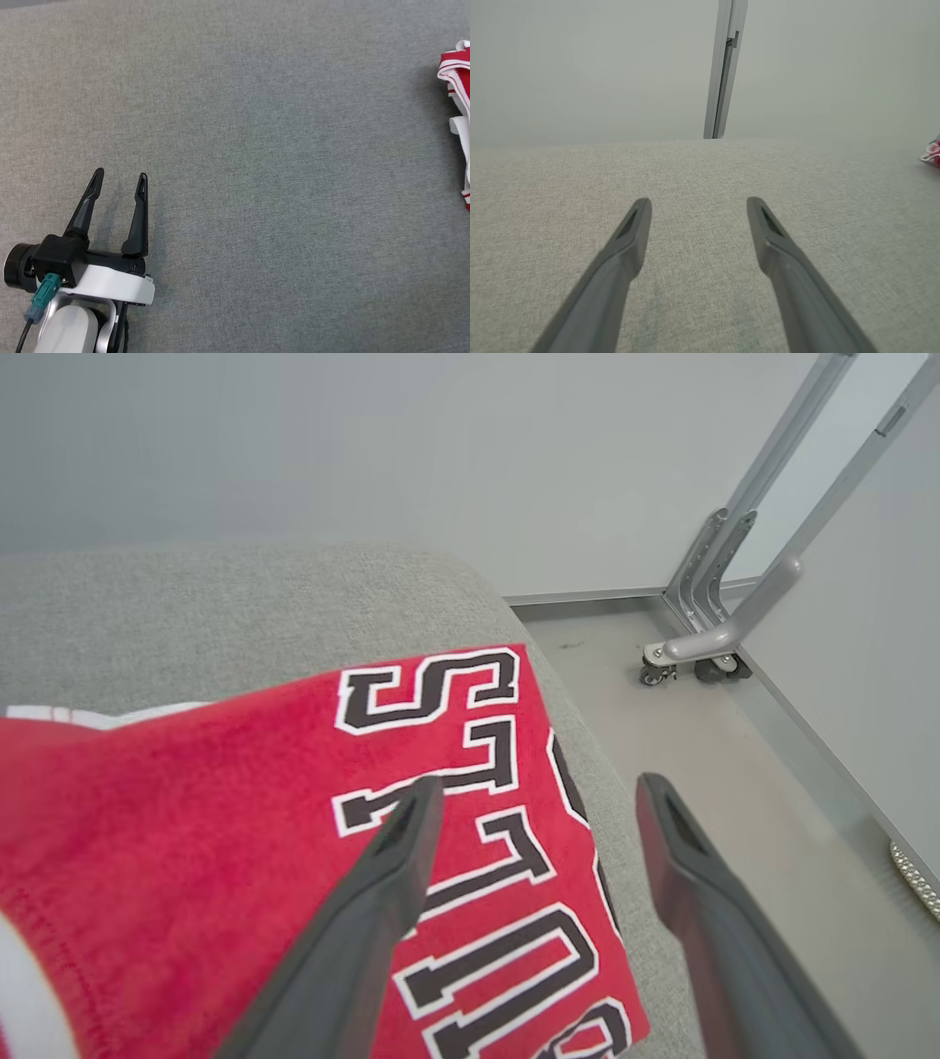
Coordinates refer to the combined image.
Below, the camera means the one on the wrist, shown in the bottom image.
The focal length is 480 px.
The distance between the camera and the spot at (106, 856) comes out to 12.7 cm.
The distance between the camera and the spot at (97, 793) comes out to 13.0 cm.
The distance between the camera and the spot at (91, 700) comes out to 21.3 cm.
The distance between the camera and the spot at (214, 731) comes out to 14.4 cm.
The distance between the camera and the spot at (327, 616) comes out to 26.4 cm.
